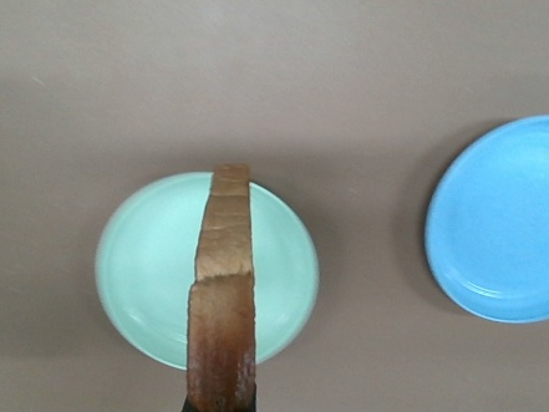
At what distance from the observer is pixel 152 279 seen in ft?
1.497

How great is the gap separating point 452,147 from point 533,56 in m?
0.101

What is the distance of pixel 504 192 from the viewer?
0.458m

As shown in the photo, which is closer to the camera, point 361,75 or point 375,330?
point 361,75

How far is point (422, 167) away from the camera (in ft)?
1.489

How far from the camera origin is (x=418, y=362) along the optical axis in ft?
1.667

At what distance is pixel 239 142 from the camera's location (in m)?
0.436

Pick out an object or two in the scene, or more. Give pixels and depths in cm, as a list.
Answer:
- brown bread slice (222, 296): 12.7 cm
- blue plate (533, 218): 46.7 cm

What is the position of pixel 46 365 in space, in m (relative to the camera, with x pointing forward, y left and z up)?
(0.478, 0.235, -0.164)

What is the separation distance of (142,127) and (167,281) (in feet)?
0.483

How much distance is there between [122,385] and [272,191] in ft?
0.848

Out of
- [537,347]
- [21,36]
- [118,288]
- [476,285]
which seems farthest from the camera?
[537,347]

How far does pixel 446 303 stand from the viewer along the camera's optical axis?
0.491 m

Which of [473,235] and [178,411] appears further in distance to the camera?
[178,411]

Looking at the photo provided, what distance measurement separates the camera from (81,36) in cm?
40.3

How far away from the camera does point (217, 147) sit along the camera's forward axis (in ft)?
1.431

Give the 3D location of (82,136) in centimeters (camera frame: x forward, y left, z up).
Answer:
(42.4, 17.1, 6.2)

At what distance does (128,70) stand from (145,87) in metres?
0.019
